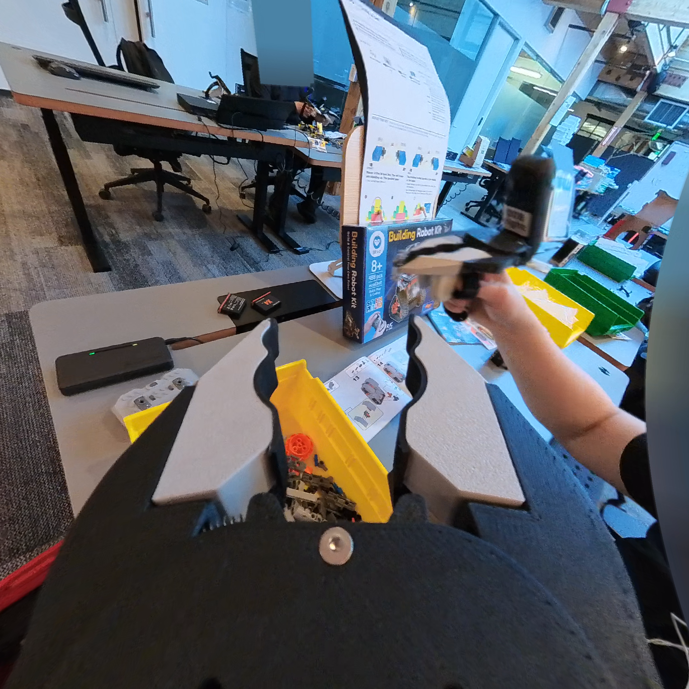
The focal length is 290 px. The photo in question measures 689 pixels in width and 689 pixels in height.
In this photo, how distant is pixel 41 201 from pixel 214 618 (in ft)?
8.855

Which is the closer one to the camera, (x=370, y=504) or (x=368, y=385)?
(x=370, y=504)

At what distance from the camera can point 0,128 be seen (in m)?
2.275

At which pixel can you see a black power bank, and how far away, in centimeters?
(112, 363), 40.8 centimeters

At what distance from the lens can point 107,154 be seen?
2.504m

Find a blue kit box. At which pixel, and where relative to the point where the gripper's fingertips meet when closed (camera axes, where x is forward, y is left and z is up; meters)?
(367, 287), offset (0.390, -0.043, 0.093)

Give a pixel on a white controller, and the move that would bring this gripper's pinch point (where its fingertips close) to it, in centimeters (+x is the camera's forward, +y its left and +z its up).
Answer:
(153, 395), offset (22.4, 24.9, -8.1)

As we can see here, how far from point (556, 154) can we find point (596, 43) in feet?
19.539

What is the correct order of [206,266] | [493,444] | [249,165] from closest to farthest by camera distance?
[493,444] → [206,266] → [249,165]

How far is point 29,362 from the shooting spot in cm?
109.5

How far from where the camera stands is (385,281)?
0.577 m

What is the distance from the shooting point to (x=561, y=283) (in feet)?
3.637

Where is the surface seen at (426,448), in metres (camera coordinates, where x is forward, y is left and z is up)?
(0.071, -0.020, -0.026)

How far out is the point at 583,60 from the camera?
188.88 inches

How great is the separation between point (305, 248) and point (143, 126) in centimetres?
120.7

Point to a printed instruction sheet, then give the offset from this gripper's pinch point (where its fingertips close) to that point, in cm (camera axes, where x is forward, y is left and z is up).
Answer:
(369, 388), offset (37.7, -4.6, -9.4)

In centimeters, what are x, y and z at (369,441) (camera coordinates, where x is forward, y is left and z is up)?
(46.6, -4.1, -15.6)

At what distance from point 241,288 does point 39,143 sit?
10.192 feet

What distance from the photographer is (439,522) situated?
69 mm

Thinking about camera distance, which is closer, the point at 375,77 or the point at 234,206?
the point at 375,77

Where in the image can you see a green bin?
(600, 298)

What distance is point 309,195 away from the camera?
8.201 ft
